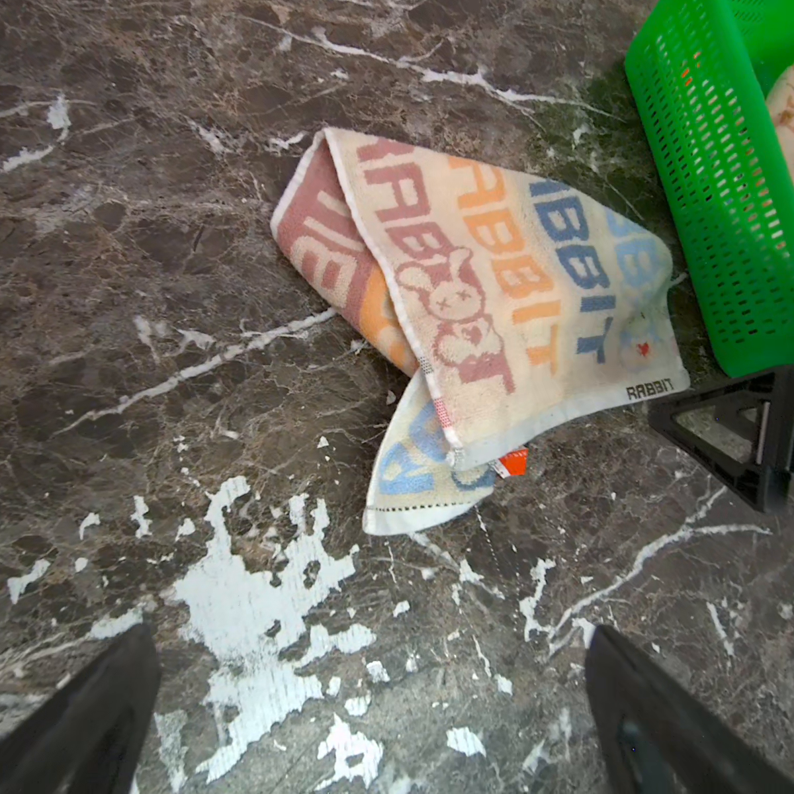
Where would you grab the green basket @ 712,51, its left or right side, to pull it out toward the nearest side edge of the image?
=> right
With pixel x increasing to the right, is the green basket @ 712,51's x-coordinate minus the image centre's x positive or negative?
=> positive
